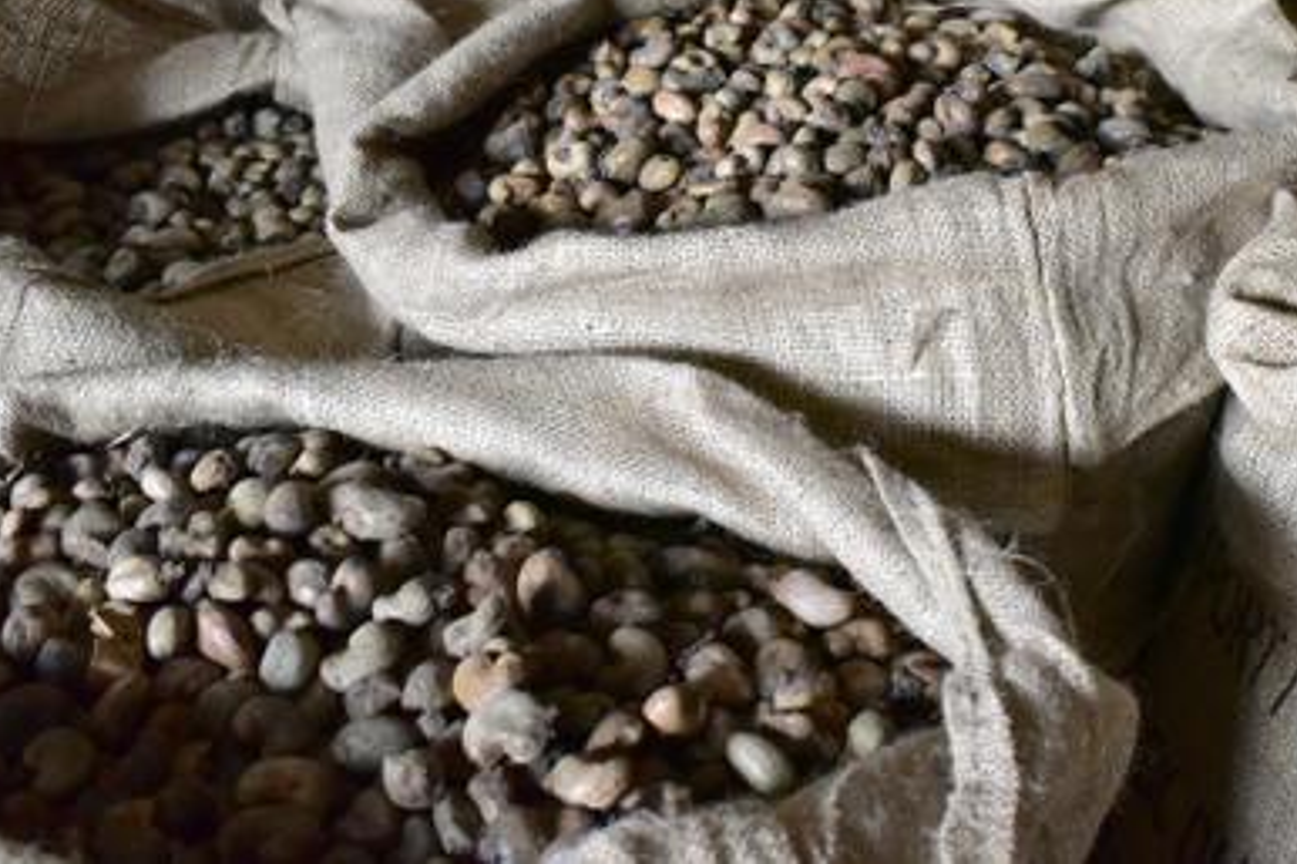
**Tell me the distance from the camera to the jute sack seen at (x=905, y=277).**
1.53 metres

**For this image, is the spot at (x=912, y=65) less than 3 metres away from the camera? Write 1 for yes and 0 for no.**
1

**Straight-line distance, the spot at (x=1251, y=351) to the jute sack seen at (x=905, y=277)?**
0.20 metres

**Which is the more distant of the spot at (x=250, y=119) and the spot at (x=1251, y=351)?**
The spot at (x=250, y=119)

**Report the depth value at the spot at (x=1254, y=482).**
1.58 metres

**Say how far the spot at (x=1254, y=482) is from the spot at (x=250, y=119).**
0.75 metres

